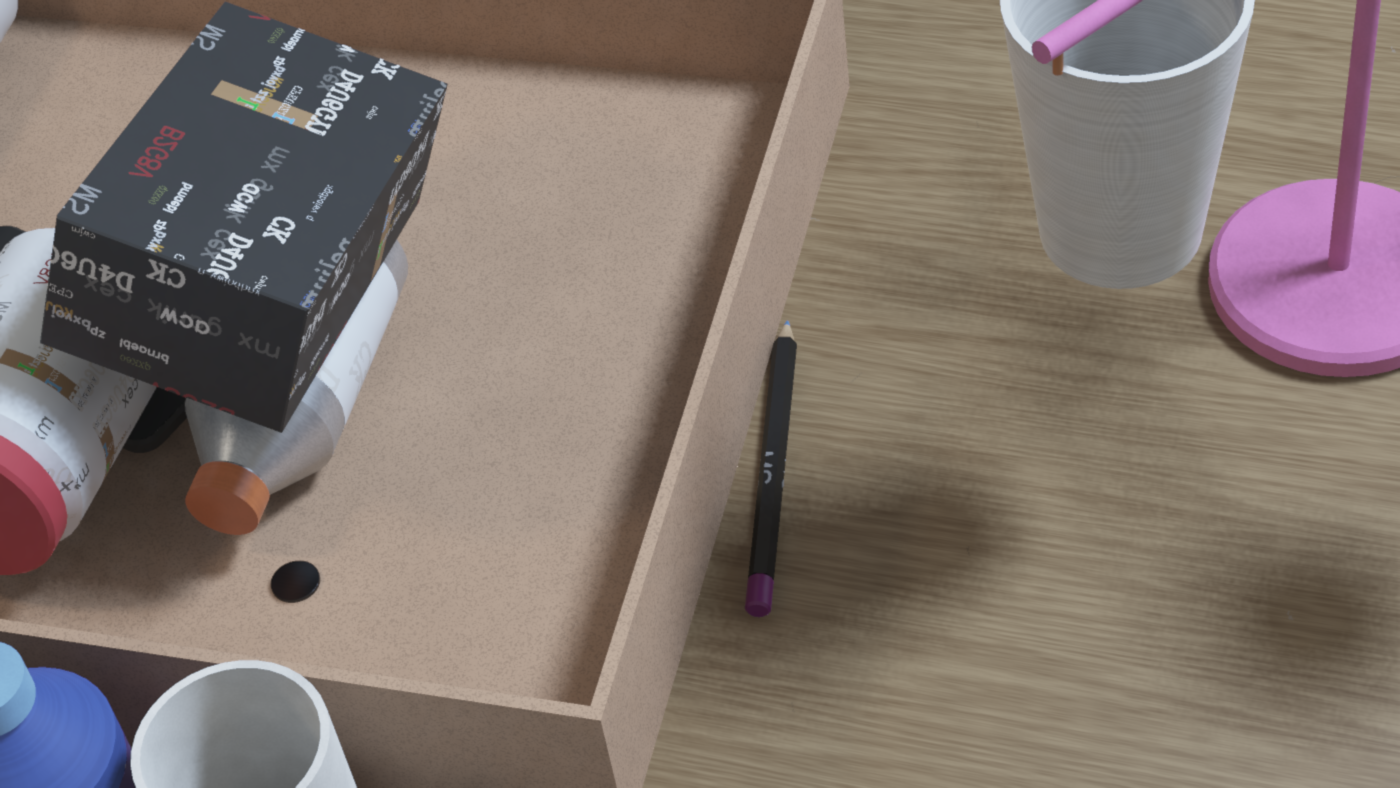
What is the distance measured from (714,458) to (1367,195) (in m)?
0.31

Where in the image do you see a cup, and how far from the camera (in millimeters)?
(1126, 132), 842 millimeters

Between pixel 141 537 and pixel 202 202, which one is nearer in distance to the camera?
pixel 202 202

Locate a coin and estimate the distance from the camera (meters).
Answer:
(295, 581), 1.038 meters

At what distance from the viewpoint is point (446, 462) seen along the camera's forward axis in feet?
3.52

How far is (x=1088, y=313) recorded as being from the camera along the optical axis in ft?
3.59

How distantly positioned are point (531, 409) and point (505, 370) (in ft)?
0.08

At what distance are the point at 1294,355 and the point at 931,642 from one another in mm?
196

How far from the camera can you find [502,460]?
3.512ft

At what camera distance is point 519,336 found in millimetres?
1114

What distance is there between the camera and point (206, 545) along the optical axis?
1.06 metres

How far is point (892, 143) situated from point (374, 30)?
10.08 inches

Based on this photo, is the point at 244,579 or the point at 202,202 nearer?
the point at 202,202

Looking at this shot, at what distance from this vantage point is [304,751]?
922 mm

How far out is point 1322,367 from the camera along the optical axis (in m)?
1.05

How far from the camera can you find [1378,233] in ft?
3.56

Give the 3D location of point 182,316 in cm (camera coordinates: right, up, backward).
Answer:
(-18.9, 2.8, -95.5)

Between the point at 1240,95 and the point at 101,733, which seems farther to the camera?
the point at 1240,95

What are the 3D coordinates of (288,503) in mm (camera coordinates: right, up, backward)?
(-168, -45, -1068)
